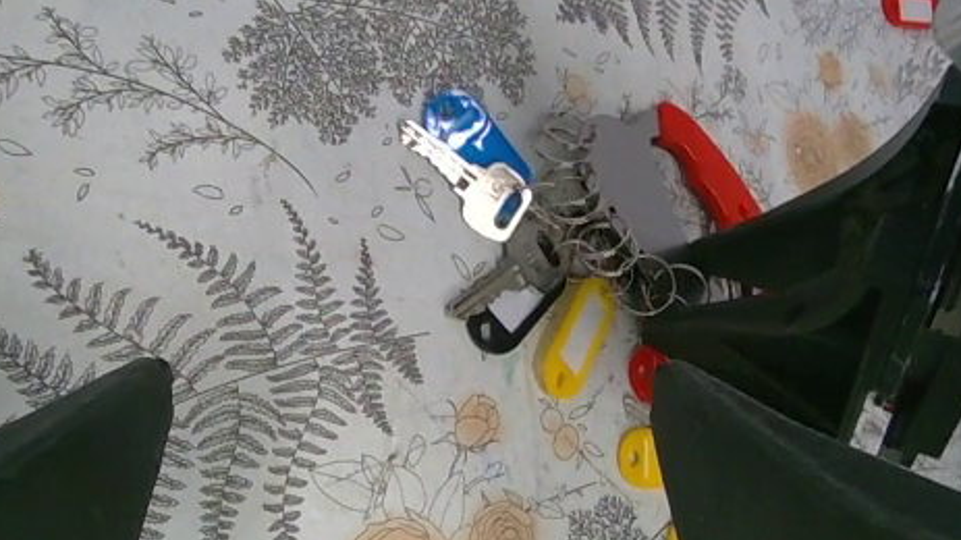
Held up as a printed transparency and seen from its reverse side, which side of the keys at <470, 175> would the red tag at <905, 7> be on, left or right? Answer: left
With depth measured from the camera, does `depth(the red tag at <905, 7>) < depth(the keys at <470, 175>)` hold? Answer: no
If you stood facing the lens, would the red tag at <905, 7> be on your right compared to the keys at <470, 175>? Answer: no
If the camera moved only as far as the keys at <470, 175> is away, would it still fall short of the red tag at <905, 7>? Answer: yes
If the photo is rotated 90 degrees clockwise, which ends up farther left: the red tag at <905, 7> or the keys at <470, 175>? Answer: the keys
